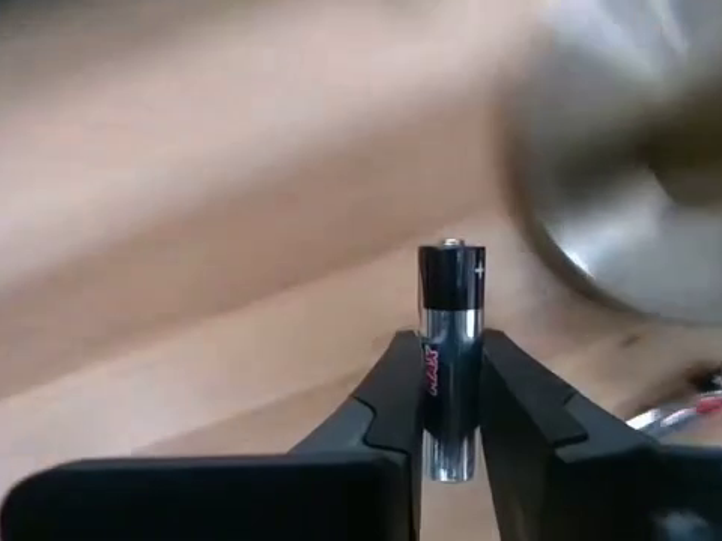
Estimate depth: the surface at (x=217, y=149). Answer in inches.
Answer:
Approximately 5.7 inches.
Has the surface at (x=279, y=302) got more than 3 inches of space between it and the camera?
Answer:
Yes.
Of the surface at (x=408, y=41) and the surface at (x=452, y=456), is the latter farther from the camera?
Answer:
No.
how far away is the surface at (x=671, y=519) from the camera in this shot
Answer in inches.
Answer:
Approximately 1.4 inches.
